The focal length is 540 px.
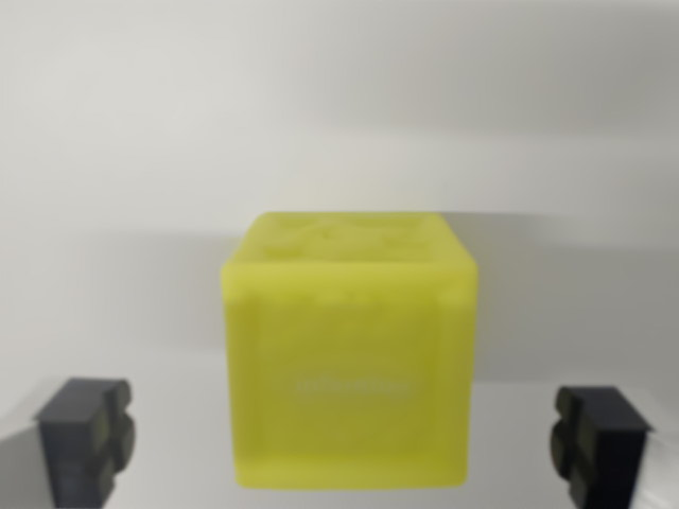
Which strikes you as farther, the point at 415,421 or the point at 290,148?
the point at 290,148

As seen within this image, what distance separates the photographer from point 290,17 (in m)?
0.146

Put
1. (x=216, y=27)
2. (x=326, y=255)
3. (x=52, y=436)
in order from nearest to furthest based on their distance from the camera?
(x=52, y=436)
(x=326, y=255)
(x=216, y=27)

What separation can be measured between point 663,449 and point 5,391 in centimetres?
18.6

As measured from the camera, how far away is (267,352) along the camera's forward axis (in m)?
0.114

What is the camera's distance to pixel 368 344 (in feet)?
0.375

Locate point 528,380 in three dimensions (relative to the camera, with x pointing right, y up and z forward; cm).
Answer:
(5.9, -4.0, 17.5)

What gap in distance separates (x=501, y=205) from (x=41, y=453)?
0.128 m

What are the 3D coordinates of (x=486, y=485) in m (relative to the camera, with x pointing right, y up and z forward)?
(0.048, -0.079, 0.186)

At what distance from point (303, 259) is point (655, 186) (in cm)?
11.0

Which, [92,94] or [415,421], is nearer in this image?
[415,421]

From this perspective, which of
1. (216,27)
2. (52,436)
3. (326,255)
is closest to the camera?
(52,436)

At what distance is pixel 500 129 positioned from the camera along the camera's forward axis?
154mm

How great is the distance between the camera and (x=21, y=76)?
0.150m

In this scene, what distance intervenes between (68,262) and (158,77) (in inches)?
2.46

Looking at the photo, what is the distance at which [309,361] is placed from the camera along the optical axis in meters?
0.115

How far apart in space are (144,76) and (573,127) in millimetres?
121

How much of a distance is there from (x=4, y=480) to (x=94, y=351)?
0.097 meters

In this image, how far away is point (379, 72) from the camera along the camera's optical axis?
0.490ft

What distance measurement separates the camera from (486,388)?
0.578 ft

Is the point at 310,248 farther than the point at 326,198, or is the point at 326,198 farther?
the point at 326,198

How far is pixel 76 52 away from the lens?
14.8 cm

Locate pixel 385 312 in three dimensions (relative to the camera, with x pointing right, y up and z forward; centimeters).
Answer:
(0.8, -1.2, 11.3)
